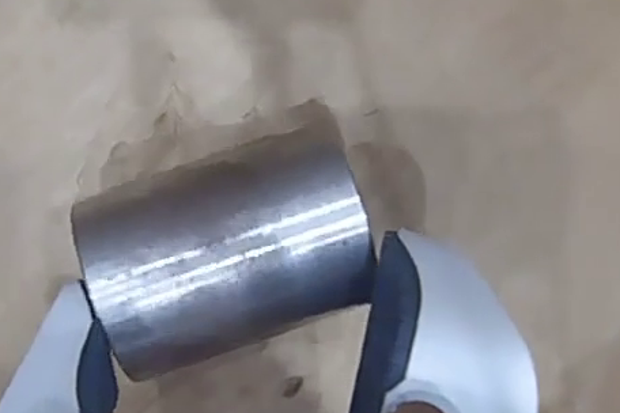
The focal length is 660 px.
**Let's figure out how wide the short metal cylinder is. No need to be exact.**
To fit around the short metal cylinder, the fingers should spread 3 centimetres.

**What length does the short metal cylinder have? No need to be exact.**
Measured along its longest side, the short metal cylinder is about 5 centimetres.

